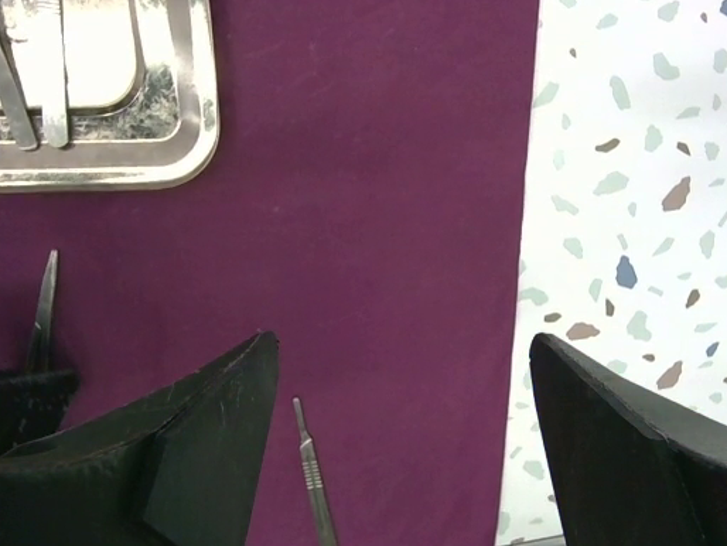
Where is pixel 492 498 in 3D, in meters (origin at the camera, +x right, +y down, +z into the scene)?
(0.087, 0.152, 0.367)

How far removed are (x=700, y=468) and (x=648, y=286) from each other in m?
0.297

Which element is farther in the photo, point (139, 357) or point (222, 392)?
point (139, 357)

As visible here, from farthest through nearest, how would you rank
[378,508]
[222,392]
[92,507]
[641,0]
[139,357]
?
[378,508] > [139,357] > [641,0] > [222,392] > [92,507]

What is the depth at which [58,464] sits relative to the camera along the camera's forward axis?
6.5 centimetres

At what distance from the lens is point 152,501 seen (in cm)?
7.8

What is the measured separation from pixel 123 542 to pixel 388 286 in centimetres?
25.3

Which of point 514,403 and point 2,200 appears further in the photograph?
point 514,403

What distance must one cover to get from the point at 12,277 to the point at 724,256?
40.8 cm

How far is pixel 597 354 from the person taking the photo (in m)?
0.338

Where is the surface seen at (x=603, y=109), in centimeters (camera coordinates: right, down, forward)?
(13.0, -8.9, 29.3)

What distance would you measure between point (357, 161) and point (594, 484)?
0.747 feet

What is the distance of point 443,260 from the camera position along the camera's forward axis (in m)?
0.315

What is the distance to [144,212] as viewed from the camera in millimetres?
302

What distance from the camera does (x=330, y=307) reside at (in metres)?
0.321

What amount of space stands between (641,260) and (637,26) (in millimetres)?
131

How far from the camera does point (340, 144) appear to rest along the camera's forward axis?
0.294 m

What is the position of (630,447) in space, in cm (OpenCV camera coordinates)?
(4.0, 2.6, 8.0)

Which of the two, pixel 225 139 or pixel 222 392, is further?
pixel 225 139

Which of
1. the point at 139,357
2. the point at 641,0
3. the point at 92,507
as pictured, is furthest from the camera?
the point at 139,357

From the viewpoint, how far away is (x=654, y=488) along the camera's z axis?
72mm

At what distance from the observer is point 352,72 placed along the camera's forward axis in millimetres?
283

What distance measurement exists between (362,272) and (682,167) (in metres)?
0.192
